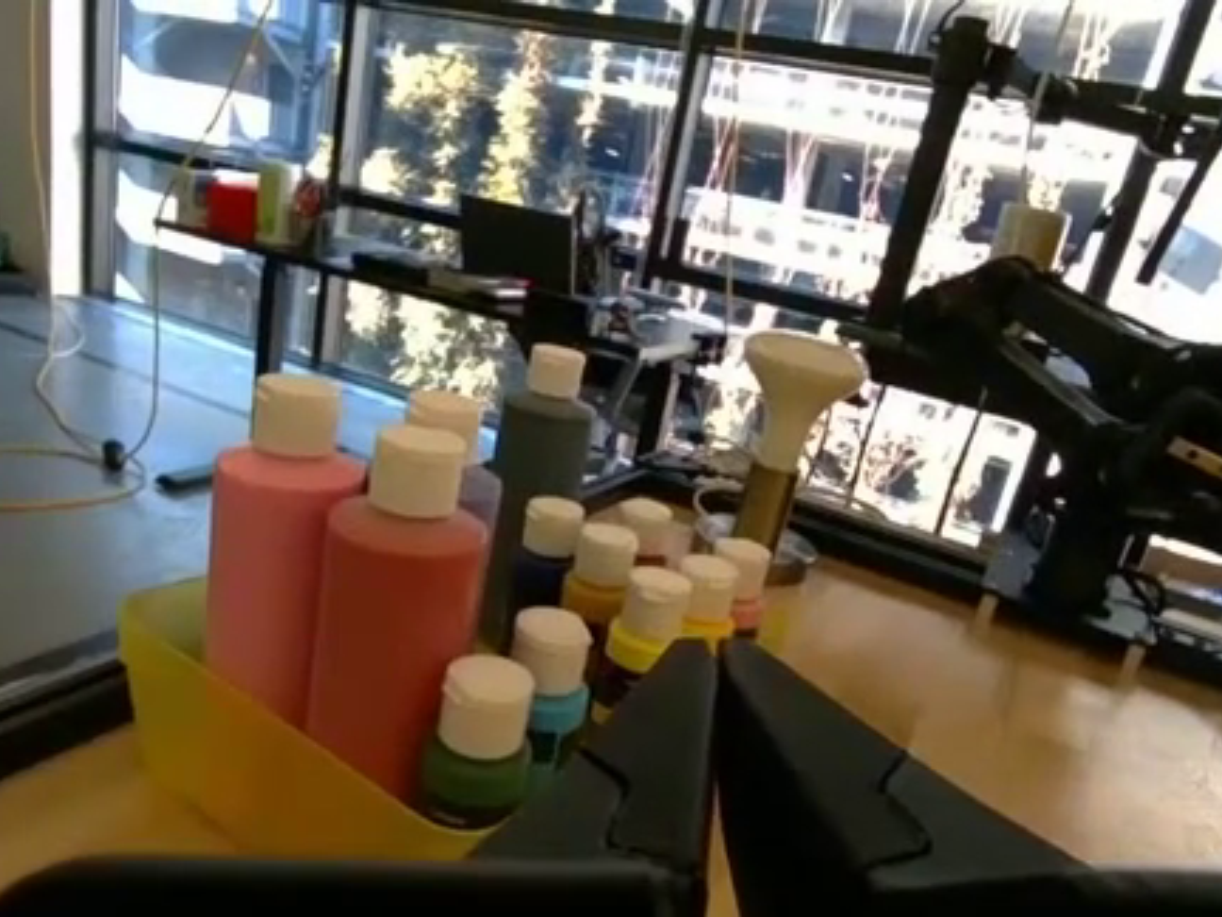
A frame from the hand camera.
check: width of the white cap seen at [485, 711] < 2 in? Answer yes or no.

yes

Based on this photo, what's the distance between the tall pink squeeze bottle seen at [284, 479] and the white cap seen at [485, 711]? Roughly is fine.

It comes to 4 in.

